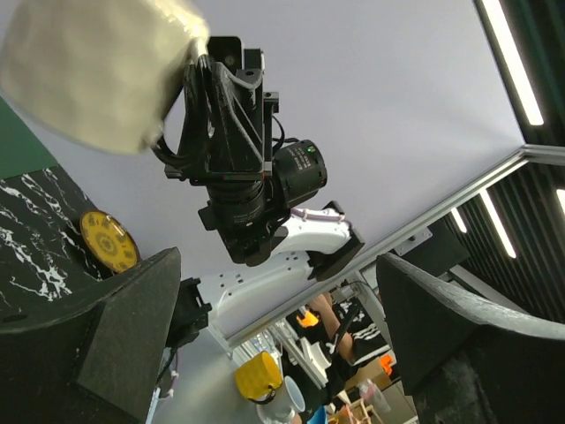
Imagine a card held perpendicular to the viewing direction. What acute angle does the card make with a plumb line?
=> 4°
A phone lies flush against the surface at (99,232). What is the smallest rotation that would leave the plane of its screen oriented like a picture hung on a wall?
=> 86°
